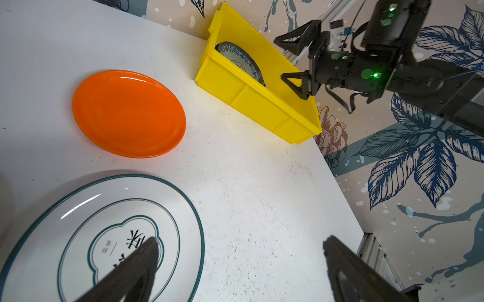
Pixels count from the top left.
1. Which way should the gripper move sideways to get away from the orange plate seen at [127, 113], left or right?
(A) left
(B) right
(B)
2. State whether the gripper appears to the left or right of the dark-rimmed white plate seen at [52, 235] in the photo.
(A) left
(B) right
(B)
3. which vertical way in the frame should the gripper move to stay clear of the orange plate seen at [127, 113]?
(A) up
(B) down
(B)
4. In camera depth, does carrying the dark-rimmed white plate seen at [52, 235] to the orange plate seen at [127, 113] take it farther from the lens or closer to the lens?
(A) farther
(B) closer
(A)
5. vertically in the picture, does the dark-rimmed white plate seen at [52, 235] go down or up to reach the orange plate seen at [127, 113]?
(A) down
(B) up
(B)
